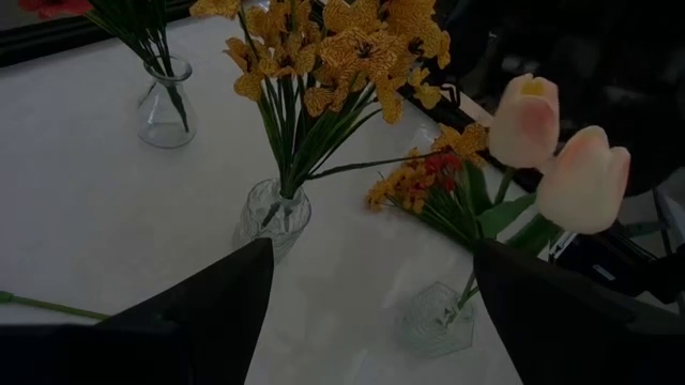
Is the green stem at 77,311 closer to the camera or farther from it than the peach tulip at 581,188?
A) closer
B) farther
B
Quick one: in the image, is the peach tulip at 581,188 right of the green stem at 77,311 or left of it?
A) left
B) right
B
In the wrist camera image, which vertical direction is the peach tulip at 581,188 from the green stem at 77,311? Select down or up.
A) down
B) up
B
